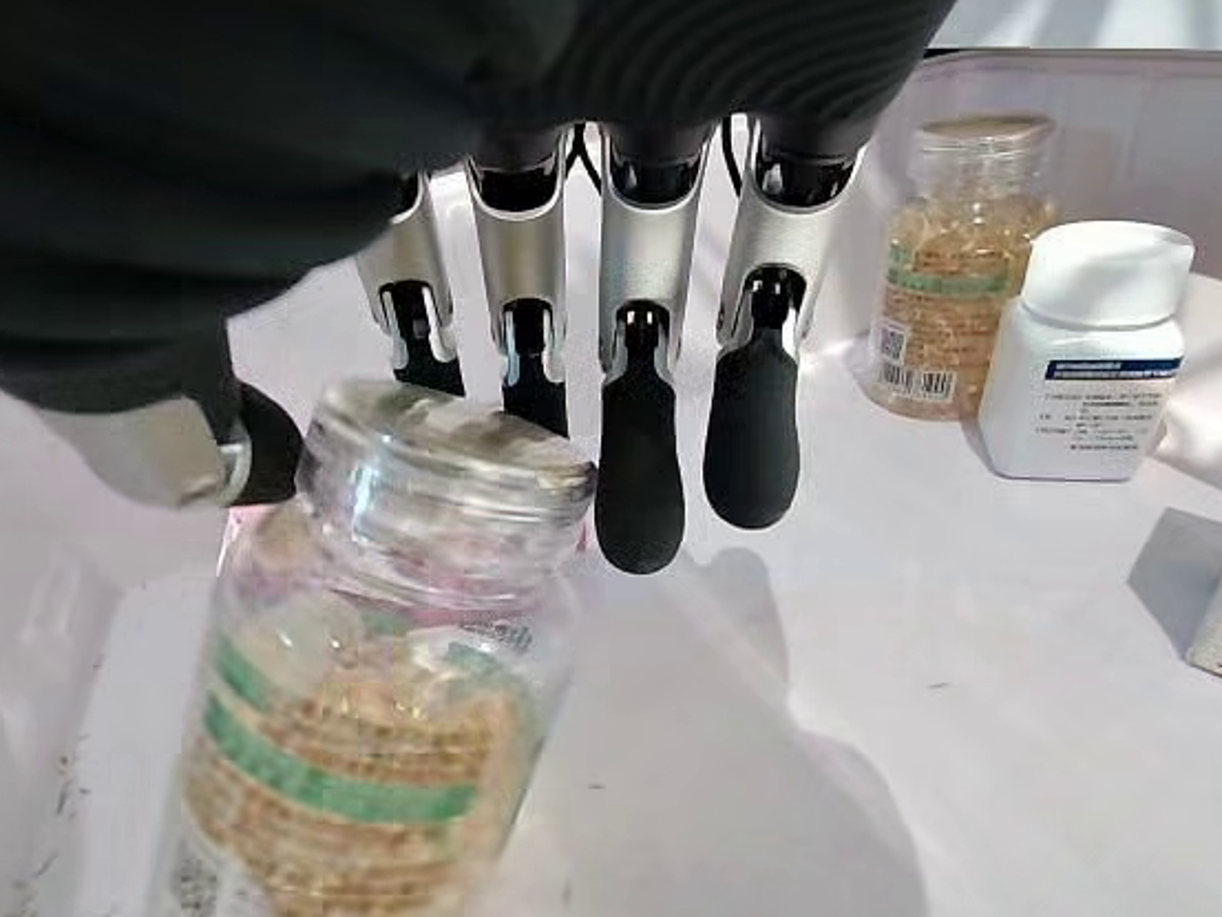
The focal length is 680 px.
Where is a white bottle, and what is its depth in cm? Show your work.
Location: (1083, 352)
Edge pixels: (1057, 480), (1120, 222)
Size in pixels = √((1120 - 1057)² + (480 - 222)²) = 266 px
Real size ≈ 7.4 cm
Distance from the camera = focal length · real size / size in pixels = 680 · 7.4 / 266 = 18.9 cm
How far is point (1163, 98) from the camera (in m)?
0.210
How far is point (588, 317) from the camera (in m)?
0.242
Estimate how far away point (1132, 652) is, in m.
0.162
